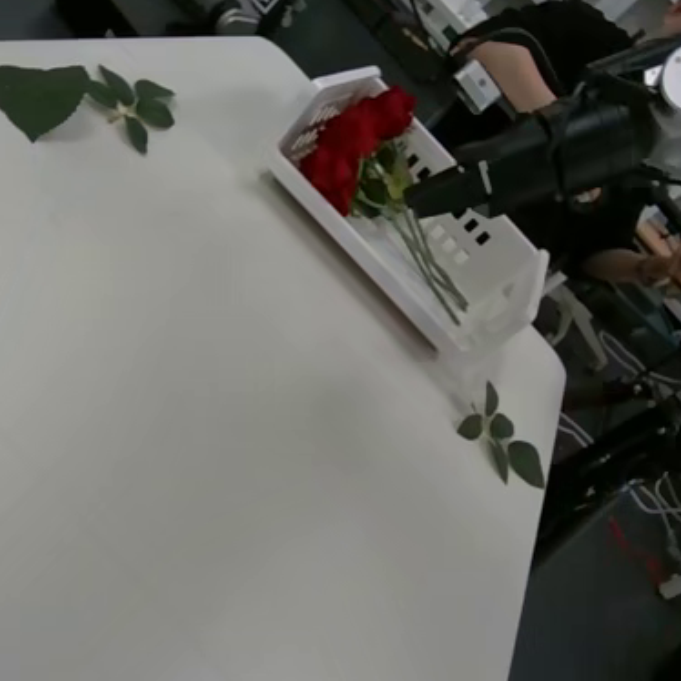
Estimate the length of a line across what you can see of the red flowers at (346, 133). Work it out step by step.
True size ≈ 7.4 cm
Edge pixels: (326, 120), (374, 153)
Apparent size = √((374 - 326)² + (153 - 120)²) = 58 px
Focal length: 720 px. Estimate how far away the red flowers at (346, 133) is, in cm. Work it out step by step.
Depth = focal length × true size / apparent size = 720 × 7.4 / 58 = 91.9 cm
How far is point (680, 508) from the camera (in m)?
3.278
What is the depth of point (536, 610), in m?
2.124
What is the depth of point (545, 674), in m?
1.967
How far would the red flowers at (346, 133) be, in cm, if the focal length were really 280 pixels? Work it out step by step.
Depth = focal length × true size / apparent size = 280 × 7.4 / 58 = 35.7 cm
